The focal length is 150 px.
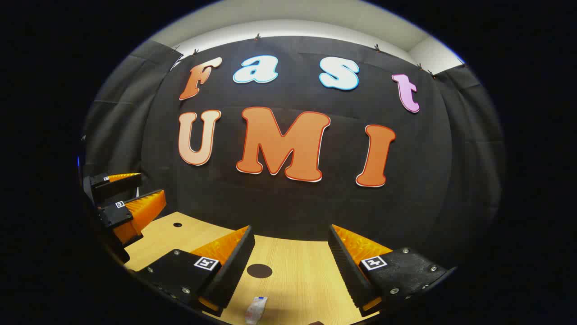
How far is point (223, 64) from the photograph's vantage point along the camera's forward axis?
1.943ft

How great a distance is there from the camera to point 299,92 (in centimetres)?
56.8

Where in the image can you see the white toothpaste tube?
(255,310)

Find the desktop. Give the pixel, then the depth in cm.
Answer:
(297,266), 44.7 cm

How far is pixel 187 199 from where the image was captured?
0.691 metres

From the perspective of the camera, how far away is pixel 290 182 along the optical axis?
0.616 meters

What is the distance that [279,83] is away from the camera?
573 mm

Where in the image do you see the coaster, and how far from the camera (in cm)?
(258,270), 40.1 cm

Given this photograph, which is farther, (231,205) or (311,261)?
(231,205)

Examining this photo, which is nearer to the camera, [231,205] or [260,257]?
[260,257]

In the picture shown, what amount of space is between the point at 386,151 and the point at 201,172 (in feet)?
3.014

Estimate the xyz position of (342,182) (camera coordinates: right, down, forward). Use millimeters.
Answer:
(233, 78, 596)

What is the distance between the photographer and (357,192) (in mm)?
596

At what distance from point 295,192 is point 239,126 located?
42.0 cm

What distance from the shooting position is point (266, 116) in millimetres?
586

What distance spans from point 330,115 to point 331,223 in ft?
1.823

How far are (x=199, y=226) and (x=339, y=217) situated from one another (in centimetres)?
75.5

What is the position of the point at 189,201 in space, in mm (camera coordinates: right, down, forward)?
(-593, 238, 691)

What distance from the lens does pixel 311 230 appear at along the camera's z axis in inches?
25.38

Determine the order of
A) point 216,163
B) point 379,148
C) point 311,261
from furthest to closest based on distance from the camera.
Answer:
point 216,163
point 379,148
point 311,261
